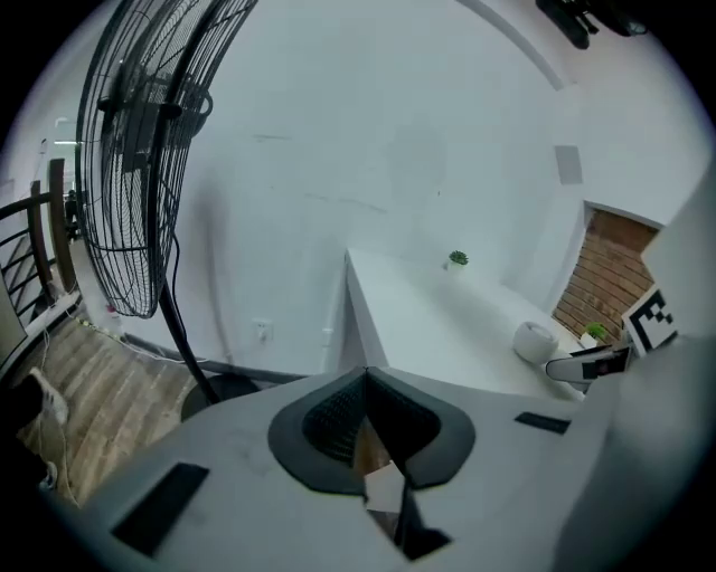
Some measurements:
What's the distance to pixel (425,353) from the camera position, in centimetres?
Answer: 19.3 cm
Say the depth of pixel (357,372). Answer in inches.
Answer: 3.8 in
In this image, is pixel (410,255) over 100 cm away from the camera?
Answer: nope
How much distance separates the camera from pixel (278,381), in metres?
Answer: 0.770 m
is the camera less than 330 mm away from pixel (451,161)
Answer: nope
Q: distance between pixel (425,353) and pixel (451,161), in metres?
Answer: 0.609 m
